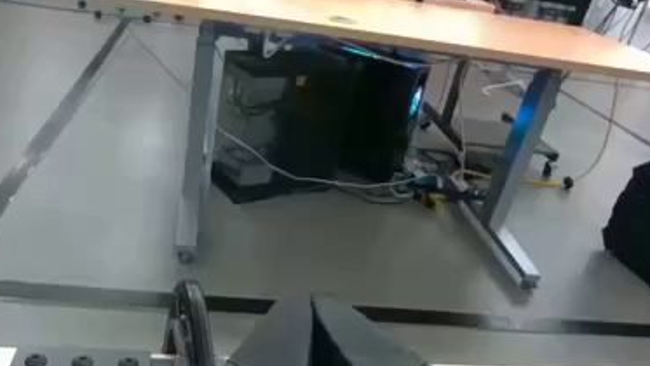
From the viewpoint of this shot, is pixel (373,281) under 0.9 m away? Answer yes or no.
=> No
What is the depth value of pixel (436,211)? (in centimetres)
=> Approximately 244.7 cm
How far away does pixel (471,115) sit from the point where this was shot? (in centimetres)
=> Approximately 331.8 cm
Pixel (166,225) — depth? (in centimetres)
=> Approximately 194.2 cm
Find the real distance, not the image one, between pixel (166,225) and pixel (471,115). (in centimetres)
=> Approximately 201.2 cm
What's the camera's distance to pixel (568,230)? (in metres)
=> Approximately 2.522 m
